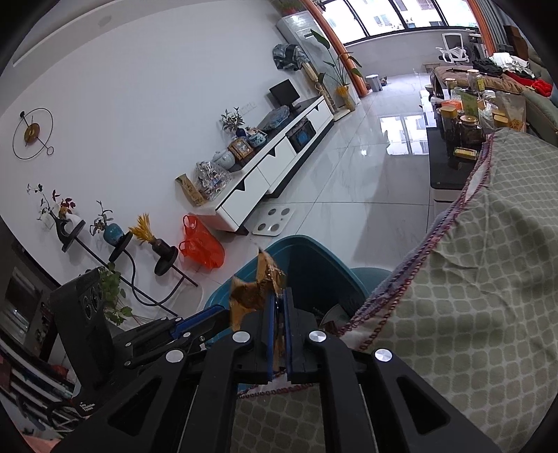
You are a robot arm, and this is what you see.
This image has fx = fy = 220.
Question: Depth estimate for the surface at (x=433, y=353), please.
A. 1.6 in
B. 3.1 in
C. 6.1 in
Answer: B

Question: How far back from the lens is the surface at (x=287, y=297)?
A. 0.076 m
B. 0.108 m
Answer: B

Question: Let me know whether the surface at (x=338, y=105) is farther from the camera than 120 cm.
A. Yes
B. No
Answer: A

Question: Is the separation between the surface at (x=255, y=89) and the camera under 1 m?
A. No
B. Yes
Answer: A

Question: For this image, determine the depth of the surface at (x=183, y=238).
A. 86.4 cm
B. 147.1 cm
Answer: B

